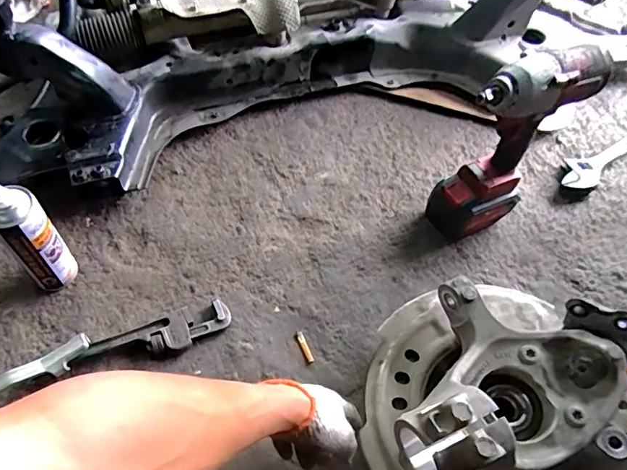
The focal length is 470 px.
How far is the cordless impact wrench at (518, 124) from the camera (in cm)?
63.7
